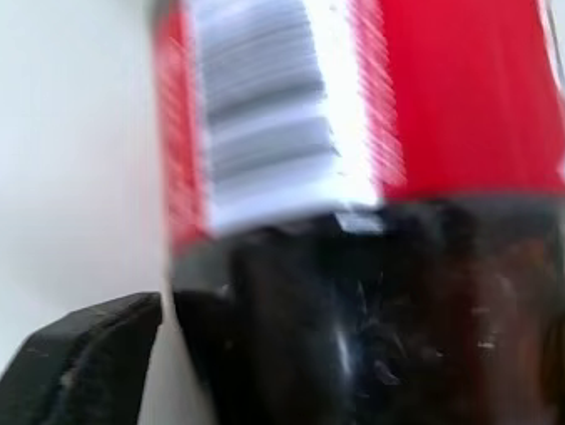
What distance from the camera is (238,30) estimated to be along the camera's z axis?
82 millimetres

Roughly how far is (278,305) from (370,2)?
0.04 meters

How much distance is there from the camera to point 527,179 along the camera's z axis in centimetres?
8.1

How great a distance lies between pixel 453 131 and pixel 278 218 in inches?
0.92

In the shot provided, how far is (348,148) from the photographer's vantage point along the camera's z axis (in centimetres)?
7.5

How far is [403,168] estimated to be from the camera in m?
0.08

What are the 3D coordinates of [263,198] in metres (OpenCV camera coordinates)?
(-0.002, -0.002, 0.077)

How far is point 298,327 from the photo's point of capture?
0.07m

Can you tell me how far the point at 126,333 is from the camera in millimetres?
84

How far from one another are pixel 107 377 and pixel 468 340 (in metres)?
0.04

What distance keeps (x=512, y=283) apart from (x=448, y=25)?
0.03 metres

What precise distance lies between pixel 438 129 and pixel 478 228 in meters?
0.01

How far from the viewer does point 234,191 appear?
80 millimetres

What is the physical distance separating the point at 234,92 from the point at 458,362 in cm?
4.1

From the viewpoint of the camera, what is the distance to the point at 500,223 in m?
0.08

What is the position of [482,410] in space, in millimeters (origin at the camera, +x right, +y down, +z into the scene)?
(22, 22, 69)

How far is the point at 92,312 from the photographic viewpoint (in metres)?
0.08

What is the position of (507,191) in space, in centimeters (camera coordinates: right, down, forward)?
(2.7, -0.3, 7.9)
